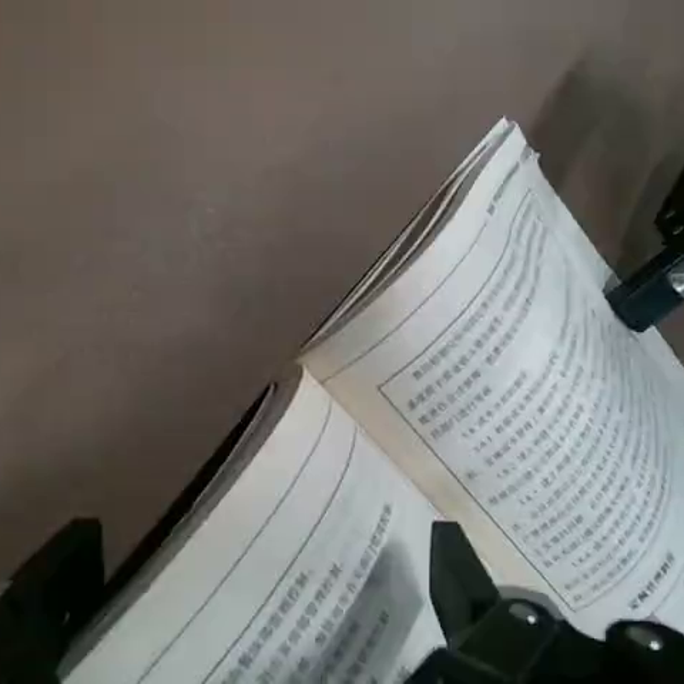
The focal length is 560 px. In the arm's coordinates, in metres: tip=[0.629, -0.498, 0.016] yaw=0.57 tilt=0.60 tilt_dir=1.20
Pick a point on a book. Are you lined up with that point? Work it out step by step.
Book: pixel (526, 369)
Going straight down, the gripper lands at: (271, 528)
Error right in the picture ≈ 0.089 m
Error up in the picture ≈ 0.050 m
Picture right, in the arm's axes = (cos(yaw), sin(yaw)) = (cos(0.57), sin(0.57)) = (0.842, 0.540)
Picture up, in the arm's axes = (-sin(yaw), cos(yaw)) = (-0.540, 0.842)
Move = error right · picture right + error up · picture up = 0.089 · (0.842, 0.540) + 0.050 · (-0.540, 0.842) = (0.048, 0.090) m
New position = tip + move = (0.629, -0.498) + (0.048, 0.090) = (0.677, -0.408) m
Distance to move = √(0.048² + 0.090²) = 0.102 m
Lined up (within 0.02 m)? 0.102 ≥ 0.02, so no
